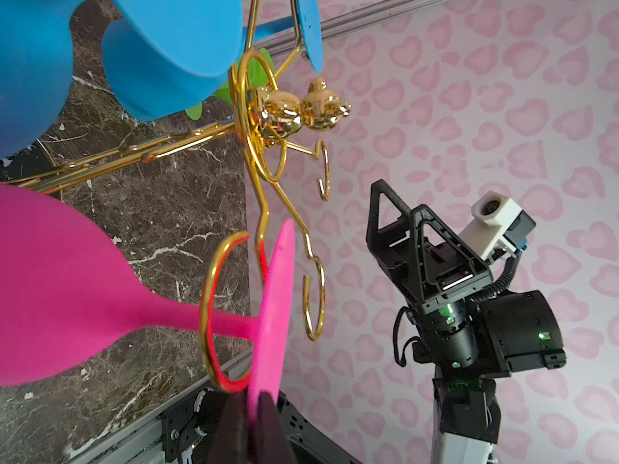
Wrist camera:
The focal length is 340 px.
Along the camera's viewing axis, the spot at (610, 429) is 73.9 centimeters out.
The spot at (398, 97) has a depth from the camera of 84.2 centimeters.
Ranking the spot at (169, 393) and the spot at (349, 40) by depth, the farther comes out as the spot at (349, 40).
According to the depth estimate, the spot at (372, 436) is 83.3 centimeters from the camera.
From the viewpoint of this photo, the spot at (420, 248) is 33.1 centimeters away.
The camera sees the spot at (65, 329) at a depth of 10.5 centimeters.
